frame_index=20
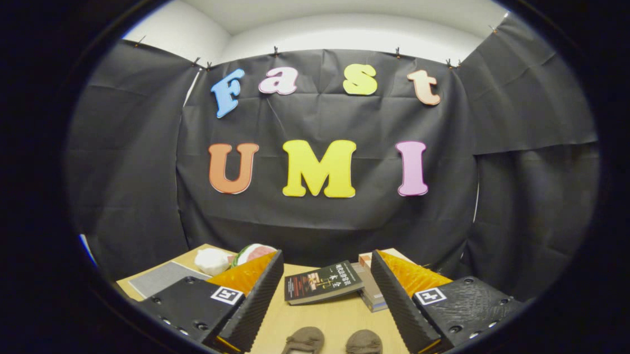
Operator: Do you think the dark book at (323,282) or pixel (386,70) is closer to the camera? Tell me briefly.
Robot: The dark book at (323,282), I think.
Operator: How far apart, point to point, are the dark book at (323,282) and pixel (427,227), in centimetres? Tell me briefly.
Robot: About 63.4 centimeters apart.
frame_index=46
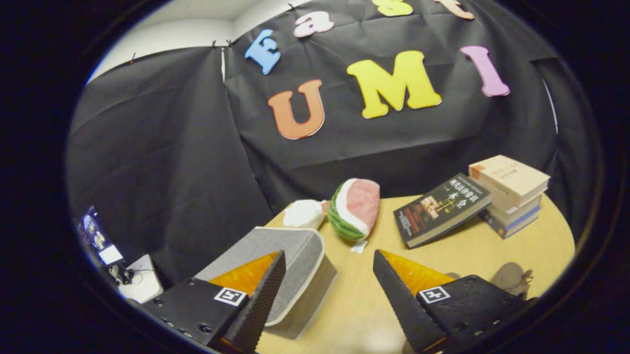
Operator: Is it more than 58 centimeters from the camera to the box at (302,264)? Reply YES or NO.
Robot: NO
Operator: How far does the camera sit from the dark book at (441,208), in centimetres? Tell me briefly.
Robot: Somewhere near 38.9 centimeters.
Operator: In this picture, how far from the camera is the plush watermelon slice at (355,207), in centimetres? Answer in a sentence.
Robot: It's 49.4 centimeters away.
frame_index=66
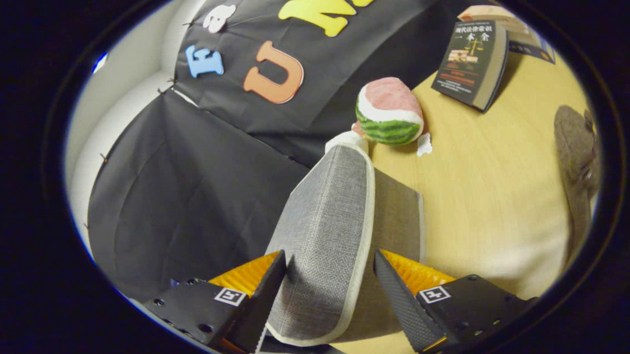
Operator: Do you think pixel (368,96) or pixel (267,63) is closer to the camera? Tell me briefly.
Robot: Going with pixel (368,96).
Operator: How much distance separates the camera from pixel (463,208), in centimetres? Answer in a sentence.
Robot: The camera is 17.6 centimeters from pixel (463,208).
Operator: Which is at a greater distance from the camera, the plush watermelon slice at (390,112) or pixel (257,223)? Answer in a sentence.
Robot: Pixel (257,223) lies farther out.
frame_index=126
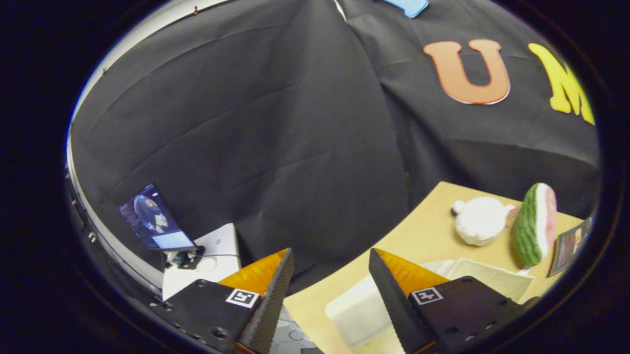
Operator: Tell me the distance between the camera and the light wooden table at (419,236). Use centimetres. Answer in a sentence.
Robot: I'd say 45.2 centimeters.
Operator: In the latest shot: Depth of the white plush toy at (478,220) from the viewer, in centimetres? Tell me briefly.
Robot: 28.7 centimeters or so.
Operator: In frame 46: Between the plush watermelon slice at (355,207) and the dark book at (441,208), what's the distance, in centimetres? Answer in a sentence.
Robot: It comes to 24.4 centimeters.
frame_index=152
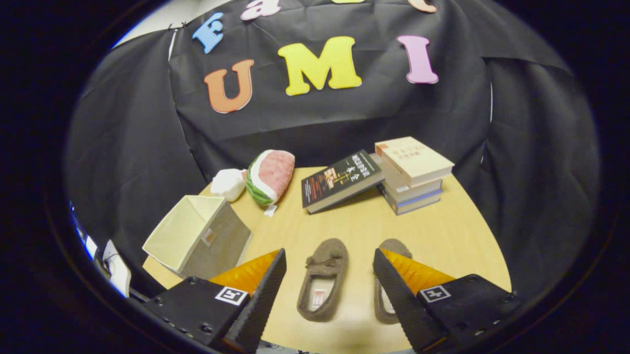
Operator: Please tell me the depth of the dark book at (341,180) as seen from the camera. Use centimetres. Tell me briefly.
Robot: Roughly 54.4 centimeters from the viewpoint.
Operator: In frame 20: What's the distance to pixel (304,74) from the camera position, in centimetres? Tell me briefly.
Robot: 90.5 centimeters from the camera.
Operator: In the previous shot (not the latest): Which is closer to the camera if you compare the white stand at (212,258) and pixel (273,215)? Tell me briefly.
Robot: The white stand at (212,258).
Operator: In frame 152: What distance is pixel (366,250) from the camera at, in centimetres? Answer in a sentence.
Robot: It's roughly 37.8 centimeters from the lens.
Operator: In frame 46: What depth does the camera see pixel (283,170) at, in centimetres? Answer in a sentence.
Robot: The depth is 103.3 centimeters.
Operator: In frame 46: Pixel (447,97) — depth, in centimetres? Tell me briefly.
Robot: 52.4 centimeters or so.
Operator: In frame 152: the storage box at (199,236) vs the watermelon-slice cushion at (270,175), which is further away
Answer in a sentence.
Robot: It's the watermelon-slice cushion.
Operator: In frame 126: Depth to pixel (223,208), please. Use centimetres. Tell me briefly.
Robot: Roughly 79.9 centimeters.
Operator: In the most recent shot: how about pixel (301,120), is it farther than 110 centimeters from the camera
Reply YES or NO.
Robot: NO
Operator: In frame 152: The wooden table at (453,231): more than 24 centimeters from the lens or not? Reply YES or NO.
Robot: YES
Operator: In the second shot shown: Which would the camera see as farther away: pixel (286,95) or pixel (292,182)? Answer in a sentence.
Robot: It's pixel (292,182).
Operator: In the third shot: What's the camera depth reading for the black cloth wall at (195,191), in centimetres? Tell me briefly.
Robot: Approximately 89.5 centimeters.
